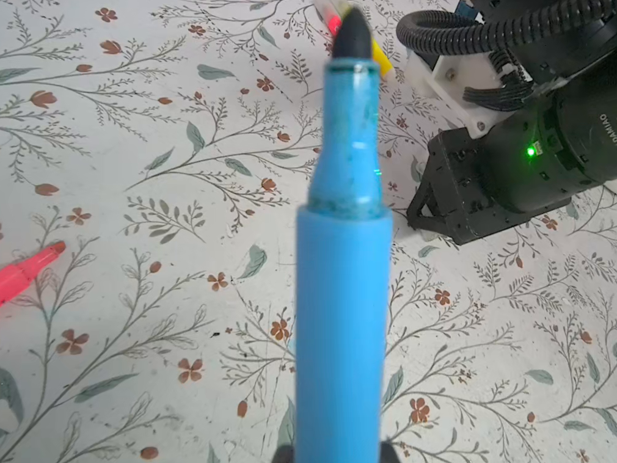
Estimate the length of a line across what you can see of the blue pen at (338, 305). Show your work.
Physical size ≈ 1.4 cm
Edges: (296, 305), (386, 306)
Apparent size = √((386 − 296)² + (306 − 305)²) = 90 px
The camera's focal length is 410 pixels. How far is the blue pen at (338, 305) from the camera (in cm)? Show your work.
Distance from the camera = focal length × physical size / apparent size = 410 × 1.4 / 90 = 6.4 cm
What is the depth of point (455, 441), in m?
0.269
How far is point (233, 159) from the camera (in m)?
0.322
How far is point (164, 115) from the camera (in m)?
0.320
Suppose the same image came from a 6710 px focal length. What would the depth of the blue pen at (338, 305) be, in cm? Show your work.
Distance from the camera = focal length × physical size / apparent size = 6710 × 1.4 / 90 = 104.4 cm
